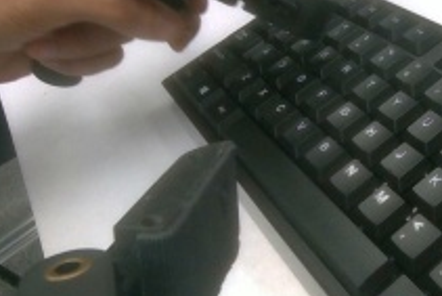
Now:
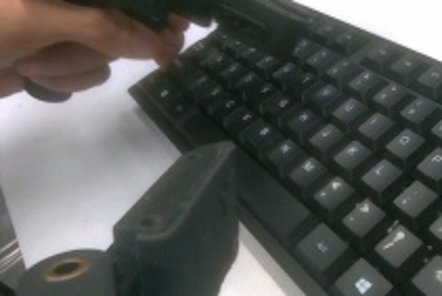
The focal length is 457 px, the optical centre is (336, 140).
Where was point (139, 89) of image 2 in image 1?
[173, 80]
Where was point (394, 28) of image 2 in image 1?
out of view
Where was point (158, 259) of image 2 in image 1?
on the gripper
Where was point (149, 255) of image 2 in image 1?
on the gripper
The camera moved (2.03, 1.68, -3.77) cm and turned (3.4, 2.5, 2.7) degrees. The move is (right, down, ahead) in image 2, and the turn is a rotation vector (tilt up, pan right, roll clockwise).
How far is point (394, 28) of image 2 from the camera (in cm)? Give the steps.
Same point in image 1: out of view, so can't triangulate
Estimated depth ≈ 30.6 cm
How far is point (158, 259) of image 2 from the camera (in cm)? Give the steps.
Same point in image 1: it moves with the camera, so can't triangulate
Estimated depth ≈ 6.4 cm
